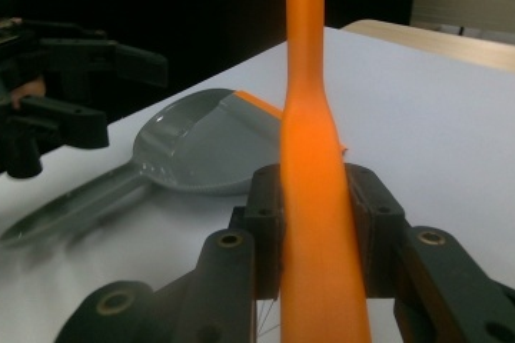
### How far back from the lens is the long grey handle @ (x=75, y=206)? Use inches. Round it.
9 in

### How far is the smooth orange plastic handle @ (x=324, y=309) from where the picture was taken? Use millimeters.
66 mm

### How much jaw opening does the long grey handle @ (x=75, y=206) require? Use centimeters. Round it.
3 cm

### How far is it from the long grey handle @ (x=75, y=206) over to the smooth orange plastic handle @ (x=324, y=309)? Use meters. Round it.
0.23 m

